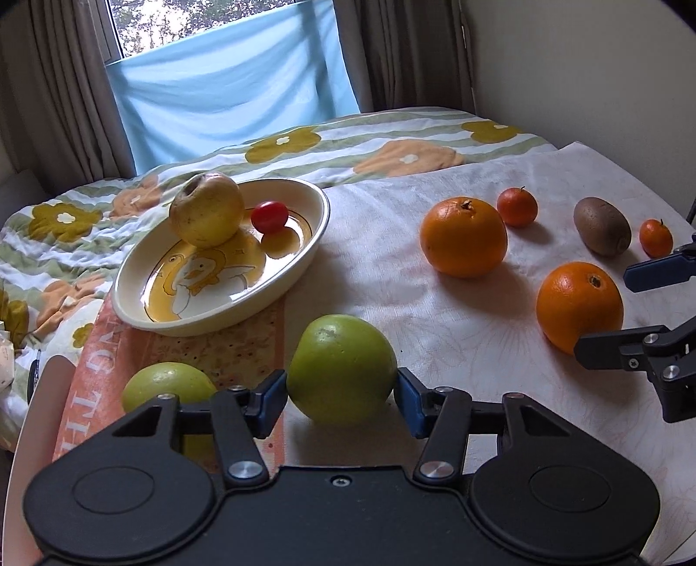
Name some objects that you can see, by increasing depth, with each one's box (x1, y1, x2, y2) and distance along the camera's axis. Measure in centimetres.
orange fruit: [536, 262, 624, 355]; 13.8 cm
orange fruit: [420, 197, 507, 278]; 18.9 cm
brown kiwi: [573, 197, 632, 257]; 19.2 cm
orange fruit: [496, 186, 538, 228]; 23.3 cm
yellow apple: [169, 172, 244, 248]; 24.8 cm
white plate: [112, 178, 330, 336]; 26.1 cm
red cherry tomato: [251, 201, 289, 234]; 26.8 cm
floral bedding: [0, 108, 555, 449]; 80.7 cm
gray curtain: [334, 0, 474, 112]; 109.5 cm
blue cloth: [107, 0, 359, 174]; 118.6 cm

